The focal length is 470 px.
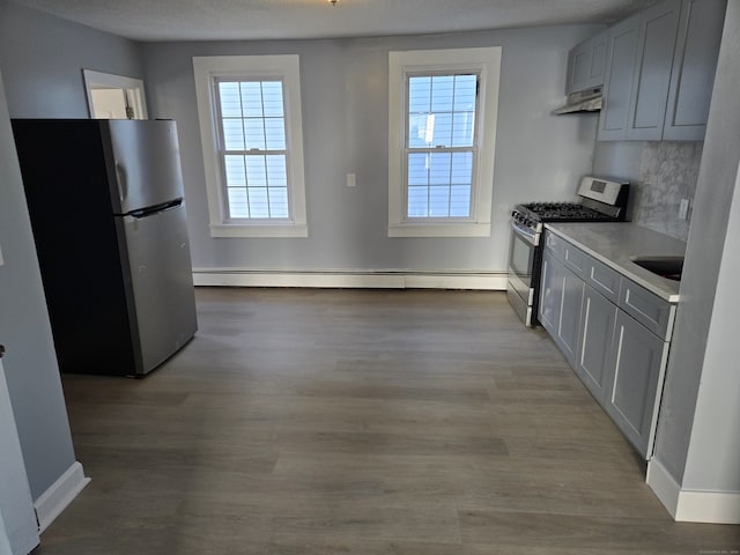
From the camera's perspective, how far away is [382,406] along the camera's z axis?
276 centimetres

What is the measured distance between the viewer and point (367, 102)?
4.41m

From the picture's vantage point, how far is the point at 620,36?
3.10 meters

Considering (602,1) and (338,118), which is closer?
(602,1)

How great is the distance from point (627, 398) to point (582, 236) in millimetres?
1170

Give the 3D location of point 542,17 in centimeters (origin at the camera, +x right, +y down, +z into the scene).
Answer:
(138, -208, 374)

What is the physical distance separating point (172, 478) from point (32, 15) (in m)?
3.15

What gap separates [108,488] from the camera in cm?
212

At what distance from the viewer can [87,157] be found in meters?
2.72

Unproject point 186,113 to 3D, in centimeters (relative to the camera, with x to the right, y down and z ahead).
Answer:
(-179, -160, 458)

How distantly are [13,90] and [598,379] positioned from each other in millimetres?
3987

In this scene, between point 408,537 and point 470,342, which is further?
point 470,342

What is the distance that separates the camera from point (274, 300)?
464 cm

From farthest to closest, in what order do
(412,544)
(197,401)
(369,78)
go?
(369,78) > (197,401) > (412,544)

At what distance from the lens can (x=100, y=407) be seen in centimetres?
279

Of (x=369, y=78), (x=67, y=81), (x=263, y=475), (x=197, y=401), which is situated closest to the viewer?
(x=263, y=475)

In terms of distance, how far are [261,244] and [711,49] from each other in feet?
12.9

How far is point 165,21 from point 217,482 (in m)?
3.33

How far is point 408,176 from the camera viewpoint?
15.1 feet

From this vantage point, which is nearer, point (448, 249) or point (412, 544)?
point (412, 544)

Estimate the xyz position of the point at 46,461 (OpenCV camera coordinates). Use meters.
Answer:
(-1.34, 0.76, 1.94)

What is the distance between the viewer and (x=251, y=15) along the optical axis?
3.42 metres

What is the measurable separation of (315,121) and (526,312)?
2.63 metres
